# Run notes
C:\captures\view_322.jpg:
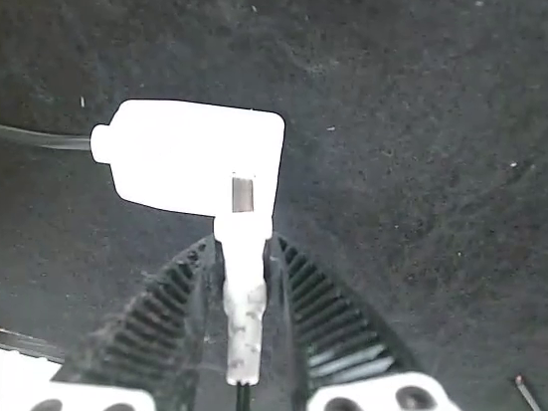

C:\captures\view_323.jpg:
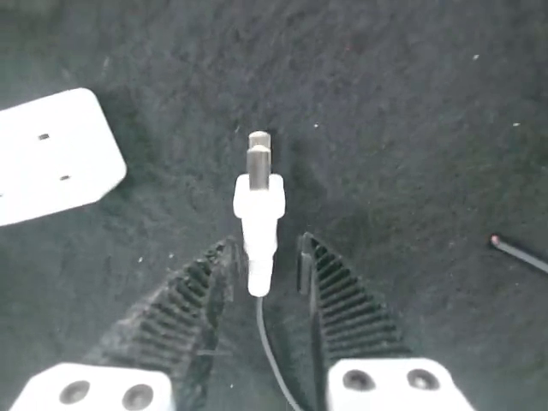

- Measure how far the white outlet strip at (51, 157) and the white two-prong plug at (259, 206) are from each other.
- 60 millimeters
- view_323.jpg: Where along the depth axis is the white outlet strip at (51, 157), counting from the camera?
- 109 millimeters
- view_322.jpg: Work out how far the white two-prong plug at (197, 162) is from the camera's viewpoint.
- 126 millimeters
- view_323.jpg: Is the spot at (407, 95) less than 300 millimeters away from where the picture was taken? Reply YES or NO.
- YES
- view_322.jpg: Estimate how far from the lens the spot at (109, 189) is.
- 158 millimeters
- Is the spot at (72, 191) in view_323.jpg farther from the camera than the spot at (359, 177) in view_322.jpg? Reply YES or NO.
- NO
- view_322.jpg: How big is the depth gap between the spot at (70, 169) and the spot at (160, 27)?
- 35 millimeters
